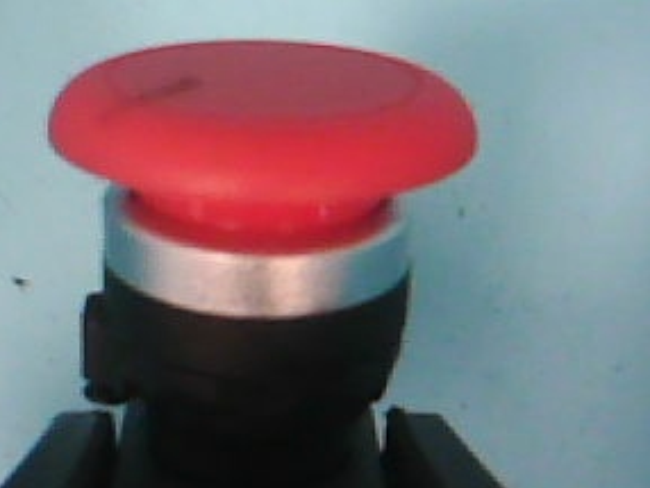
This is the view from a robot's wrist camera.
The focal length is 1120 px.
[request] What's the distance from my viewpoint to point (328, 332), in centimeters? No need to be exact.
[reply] 10cm
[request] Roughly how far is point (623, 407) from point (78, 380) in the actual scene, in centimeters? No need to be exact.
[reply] 9cm
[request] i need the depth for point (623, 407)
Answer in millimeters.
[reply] 180mm
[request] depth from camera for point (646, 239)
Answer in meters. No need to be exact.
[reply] 0.19m
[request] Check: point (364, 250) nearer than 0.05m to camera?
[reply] No
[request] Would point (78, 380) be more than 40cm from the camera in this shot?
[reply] No
